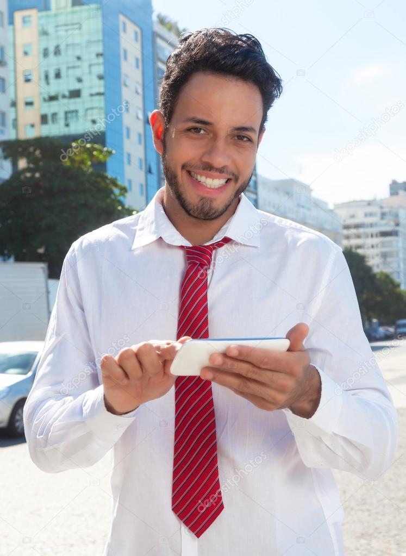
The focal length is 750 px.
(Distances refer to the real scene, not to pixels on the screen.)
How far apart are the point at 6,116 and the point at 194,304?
38.6 m

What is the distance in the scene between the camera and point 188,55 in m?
2.20

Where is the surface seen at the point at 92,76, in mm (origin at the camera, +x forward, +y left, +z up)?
(54438, 7966, 14520)

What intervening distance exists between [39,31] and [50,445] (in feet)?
194

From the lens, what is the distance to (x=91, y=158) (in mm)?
32188

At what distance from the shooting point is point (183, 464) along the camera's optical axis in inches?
71.9

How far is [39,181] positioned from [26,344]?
2068cm

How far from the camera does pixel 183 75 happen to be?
2199mm

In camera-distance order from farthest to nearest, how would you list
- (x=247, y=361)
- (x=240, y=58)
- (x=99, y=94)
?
(x=99, y=94) → (x=240, y=58) → (x=247, y=361)

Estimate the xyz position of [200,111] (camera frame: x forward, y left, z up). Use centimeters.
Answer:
(209, 1, 46)

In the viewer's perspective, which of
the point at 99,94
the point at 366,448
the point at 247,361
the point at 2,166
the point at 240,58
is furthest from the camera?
the point at 99,94

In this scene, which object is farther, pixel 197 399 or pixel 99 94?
pixel 99 94

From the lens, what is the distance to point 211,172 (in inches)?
82.7

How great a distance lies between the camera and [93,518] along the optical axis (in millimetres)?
5848

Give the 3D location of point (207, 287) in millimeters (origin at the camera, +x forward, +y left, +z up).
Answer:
(2018, -12, -25)

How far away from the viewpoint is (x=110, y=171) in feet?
176

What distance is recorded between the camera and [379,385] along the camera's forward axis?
6.03 ft

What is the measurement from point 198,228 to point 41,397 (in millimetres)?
650

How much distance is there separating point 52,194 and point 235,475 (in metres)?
30.4

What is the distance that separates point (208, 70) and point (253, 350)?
3.30 feet

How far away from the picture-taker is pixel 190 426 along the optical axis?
1854mm

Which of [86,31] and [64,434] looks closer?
[64,434]

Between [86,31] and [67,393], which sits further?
[86,31]
